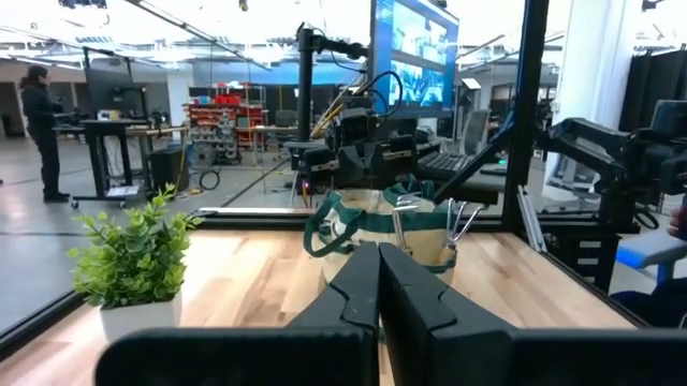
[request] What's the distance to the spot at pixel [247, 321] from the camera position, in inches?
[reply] About 16.4 in.
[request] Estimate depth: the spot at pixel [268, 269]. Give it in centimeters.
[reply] About 53.9 cm.
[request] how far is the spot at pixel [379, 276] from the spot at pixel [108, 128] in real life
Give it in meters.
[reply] About 3.703 m.
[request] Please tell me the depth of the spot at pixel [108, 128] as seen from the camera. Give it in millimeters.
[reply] About 3057 mm.
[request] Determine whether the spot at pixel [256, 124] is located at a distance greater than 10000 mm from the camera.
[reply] No.
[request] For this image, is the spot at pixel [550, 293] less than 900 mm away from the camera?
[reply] Yes.
